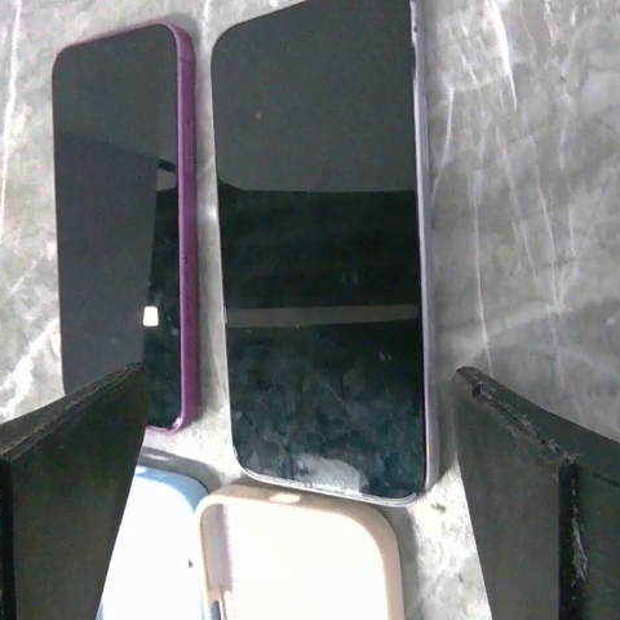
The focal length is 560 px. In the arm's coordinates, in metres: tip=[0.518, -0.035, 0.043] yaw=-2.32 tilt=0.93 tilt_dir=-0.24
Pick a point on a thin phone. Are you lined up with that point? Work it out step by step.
Thin phone: at (317, 65)
Going straight down, the gripper lands at: (341, 365)
Error right in the picture ≈ -0.007 m
Error up in the picture ≈ 0.087 m
Picture right, in the arm's axes = (cos(yaw), sin(yaw)) = (cos(-2.32), sin(-2.32)) = (-0.681, -0.732)
Picture up, in the arm's axes = (-sin(yaw), cos(yaw)) = (0.732, -0.681)
Move = error right × picture right + error up × picture up = -0.007 × (-0.681, -0.732) + 0.087 × (0.732, -0.681) = (0.068, -0.054) m
Target = tip + move = (0.518, -0.035) + (0.068, -0.054) = (0.586, -0.089) m
Length of the move = √(0.068² + (-0.054)²) = 0.087 m
Lined up (within 0.02 m)? 0.087 ≥ 0.02, so no
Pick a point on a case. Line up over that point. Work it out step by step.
Case: at (297, 549)
Going straight down, the gripper lands at: (341, 365)
Error right in the picture ≈ -0.022 m
Error up in the picture ≈ -0.068 m
Picture right, in the arm's axes = (cos(yaw), sin(yaw)) = (cos(-2.32), sin(-2.32)) = (-0.681, -0.732)
Picture up, in the arm's axes = (-sin(yaw), cos(yaw)) = (0.732, -0.681)
Move = error right × picture right + error up × picture up = -0.022 × (-0.681, -0.732) + (-0.068) × (0.732, -0.681) = (-0.035, 0.062) m
Target = tip + move = (0.518, -0.035) + (-0.035, 0.062) = (0.483, 0.027) m
Length of the move = √((-0.035)² + 0.062²) = 0.071 m
Lined up before moving (within 0.02 m)? 0.071 ≥ 0.02, so no
